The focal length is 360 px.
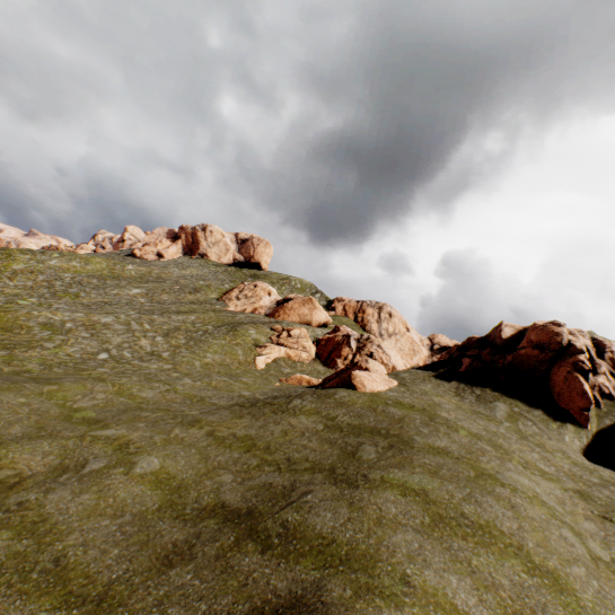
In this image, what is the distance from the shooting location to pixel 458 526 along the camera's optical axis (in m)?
8.69

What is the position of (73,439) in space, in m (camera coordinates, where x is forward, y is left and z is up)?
(13.86, 8.40, -4.76)

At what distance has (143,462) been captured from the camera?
12.6 meters

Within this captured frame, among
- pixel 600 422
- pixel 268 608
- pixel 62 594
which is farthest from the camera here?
pixel 600 422

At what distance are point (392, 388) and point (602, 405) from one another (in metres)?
11.1

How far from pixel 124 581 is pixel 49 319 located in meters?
33.5

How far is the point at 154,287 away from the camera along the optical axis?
64.1 m

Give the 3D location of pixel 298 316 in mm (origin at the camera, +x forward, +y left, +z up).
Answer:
(54835, 1190, -1329)

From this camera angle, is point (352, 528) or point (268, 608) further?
point (352, 528)

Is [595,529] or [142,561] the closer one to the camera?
[142,561]

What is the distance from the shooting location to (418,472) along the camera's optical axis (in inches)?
437

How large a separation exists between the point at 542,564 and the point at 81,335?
35.3 meters

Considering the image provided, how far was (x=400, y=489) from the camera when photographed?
393 inches

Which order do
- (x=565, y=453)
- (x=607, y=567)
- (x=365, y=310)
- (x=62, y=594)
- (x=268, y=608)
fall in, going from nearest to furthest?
(x=268, y=608) → (x=62, y=594) → (x=607, y=567) → (x=565, y=453) → (x=365, y=310)

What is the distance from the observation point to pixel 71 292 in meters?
53.2

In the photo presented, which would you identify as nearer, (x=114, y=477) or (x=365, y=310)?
(x=114, y=477)

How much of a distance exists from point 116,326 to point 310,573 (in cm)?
3551

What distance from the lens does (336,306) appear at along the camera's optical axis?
7945 cm

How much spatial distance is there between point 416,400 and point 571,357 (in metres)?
9.41

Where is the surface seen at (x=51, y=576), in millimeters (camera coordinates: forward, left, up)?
(7686, 4999, -5264)

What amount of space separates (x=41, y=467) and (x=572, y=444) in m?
21.5

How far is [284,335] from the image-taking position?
1673 inches

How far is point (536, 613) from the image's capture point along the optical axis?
6.73 metres
